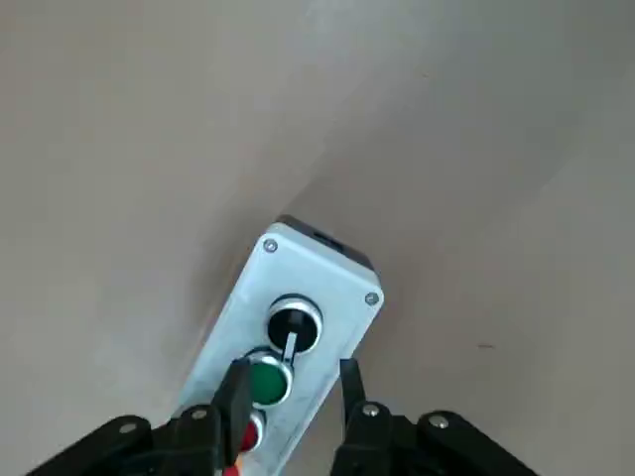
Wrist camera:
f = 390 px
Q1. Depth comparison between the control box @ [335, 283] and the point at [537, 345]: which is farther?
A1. The point at [537, 345], it's more distant.

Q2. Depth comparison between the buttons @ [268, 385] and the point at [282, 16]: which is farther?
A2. The point at [282, 16], it's more distant.

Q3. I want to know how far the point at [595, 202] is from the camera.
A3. The point at [595, 202] sits about 247 mm away.

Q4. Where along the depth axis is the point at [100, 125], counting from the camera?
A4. That's 243 mm.

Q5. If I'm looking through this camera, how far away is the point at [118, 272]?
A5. About 264 mm.

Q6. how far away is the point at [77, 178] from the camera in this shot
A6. About 251 mm.

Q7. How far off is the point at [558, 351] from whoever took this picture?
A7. About 270 mm.

